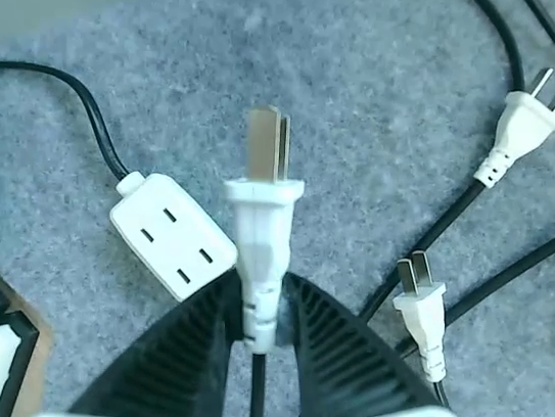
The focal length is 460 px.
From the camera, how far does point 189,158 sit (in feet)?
0.670

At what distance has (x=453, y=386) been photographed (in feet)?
0.648

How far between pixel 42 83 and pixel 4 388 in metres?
0.132

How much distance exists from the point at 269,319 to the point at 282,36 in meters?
0.137

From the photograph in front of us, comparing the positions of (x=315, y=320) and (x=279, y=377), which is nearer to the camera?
(x=315, y=320)

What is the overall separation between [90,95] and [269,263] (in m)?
0.138

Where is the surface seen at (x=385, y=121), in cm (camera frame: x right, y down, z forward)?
(4.8, -3.8, 20.0)

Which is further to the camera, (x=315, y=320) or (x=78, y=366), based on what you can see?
(x=78, y=366)

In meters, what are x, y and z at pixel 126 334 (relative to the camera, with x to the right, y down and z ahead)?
(-0.065, 0.054, 0.204)

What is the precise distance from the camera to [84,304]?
0.672 feet

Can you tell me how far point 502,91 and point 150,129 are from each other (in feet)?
0.510

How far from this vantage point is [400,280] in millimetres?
197

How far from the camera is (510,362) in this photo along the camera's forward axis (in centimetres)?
19.6

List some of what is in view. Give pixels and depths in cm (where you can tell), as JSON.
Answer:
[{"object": "free socket", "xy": [174, 236], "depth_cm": 18.5}, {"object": "held plug", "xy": [263, 221]}, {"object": "grey carpet", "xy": [387, 66], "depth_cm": 20.1}]

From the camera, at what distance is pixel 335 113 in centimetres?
20.2

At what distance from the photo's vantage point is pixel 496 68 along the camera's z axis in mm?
199

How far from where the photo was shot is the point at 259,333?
114 millimetres
